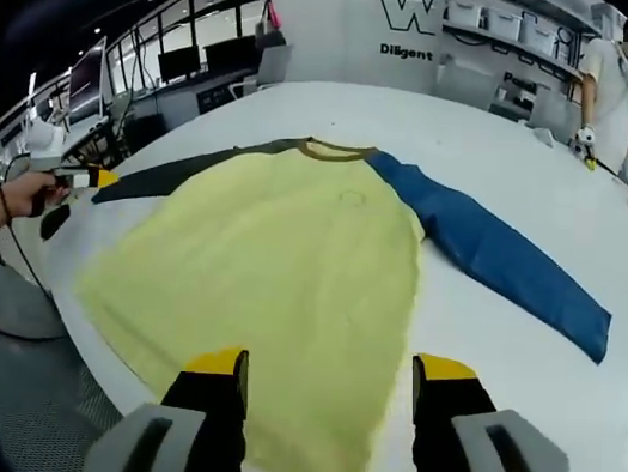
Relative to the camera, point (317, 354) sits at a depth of 17 cm.
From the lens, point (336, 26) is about 193 cm away.
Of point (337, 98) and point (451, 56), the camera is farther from point (451, 56).
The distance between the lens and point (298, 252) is 24 cm.
